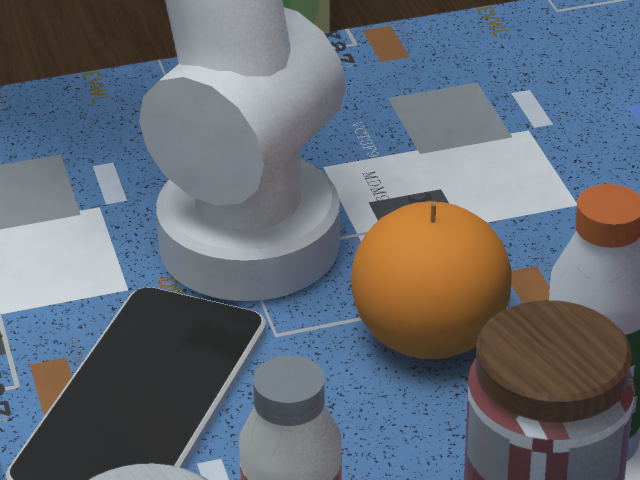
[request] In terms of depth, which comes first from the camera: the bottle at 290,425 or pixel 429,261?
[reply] The bottle at 290,425, by the look of it.
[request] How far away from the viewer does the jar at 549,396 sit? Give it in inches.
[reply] Roughly 31.6 in from the viewpoint.
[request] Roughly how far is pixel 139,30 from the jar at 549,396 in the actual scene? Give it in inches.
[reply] Approximately 88.6 in.
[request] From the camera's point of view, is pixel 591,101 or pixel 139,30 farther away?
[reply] Looks like pixel 139,30.
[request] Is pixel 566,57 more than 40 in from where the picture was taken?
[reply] Yes.
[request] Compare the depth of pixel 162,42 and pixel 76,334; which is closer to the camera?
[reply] I'd say pixel 76,334.
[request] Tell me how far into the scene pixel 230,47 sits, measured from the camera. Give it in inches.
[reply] 39.3 in.
